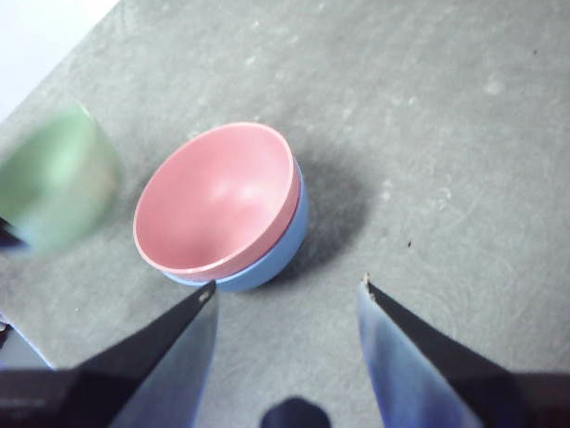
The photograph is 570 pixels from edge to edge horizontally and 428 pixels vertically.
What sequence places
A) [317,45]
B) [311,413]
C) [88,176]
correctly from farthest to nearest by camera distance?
[317,45], [88,176], [311,413]

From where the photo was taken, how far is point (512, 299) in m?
0.302

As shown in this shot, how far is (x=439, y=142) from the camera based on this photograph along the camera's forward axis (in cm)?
39.5

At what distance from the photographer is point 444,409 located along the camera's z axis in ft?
0.254

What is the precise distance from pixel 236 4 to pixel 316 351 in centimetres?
57.2

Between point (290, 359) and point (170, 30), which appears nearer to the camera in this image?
point (290, 359)

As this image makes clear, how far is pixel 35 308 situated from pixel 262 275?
12.50 inches

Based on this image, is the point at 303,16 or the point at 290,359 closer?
the point at 290,359

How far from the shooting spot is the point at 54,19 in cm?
78.4

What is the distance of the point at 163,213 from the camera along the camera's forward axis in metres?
0.382

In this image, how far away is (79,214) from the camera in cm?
37.2

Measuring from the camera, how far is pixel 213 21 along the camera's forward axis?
2.195 ft

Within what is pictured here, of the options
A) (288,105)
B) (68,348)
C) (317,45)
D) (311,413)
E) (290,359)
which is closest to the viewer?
(311,413)

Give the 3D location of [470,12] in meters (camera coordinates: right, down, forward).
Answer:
(0.211, -0.229, 0.471)

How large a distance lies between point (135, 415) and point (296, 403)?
0.888 feet

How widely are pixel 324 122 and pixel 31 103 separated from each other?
1.911ft

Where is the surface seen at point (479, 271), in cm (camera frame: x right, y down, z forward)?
(15.0, 4.4, 32.0)

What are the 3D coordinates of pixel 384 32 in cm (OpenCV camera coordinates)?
(12.2, -22.1, 50.7)

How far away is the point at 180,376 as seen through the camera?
3.76 inches

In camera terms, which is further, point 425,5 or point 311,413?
point 425,5

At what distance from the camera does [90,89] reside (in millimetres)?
695

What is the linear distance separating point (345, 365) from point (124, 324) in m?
0.228

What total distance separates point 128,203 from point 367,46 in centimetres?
34.8
